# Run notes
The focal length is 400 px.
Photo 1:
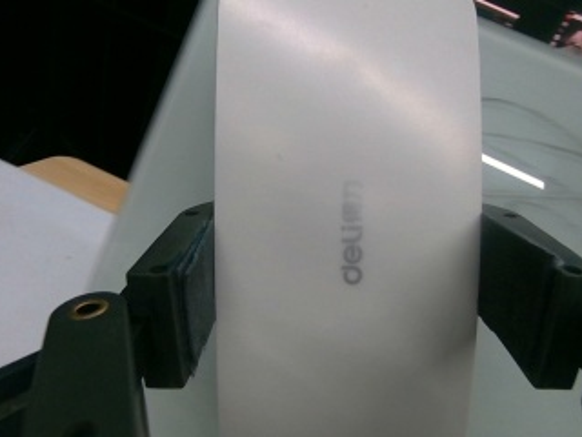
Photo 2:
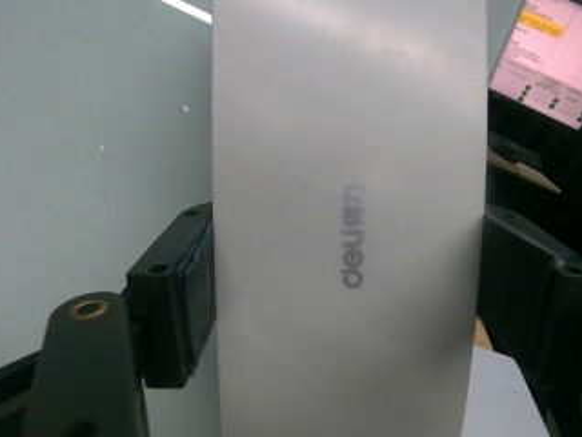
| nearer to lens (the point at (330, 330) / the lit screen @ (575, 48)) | The point at (330, 330). |
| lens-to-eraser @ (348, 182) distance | 8.8 cm. |
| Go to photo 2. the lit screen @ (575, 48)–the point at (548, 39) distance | 9.9 cm. |
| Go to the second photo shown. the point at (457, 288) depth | 9.0 cm. |
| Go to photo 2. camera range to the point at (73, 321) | 6.4 cm. |
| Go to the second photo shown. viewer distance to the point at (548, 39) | 134.7 cm. |
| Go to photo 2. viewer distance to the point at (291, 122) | 8.7 cm. |
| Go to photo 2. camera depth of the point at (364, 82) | 8.7 cm. |
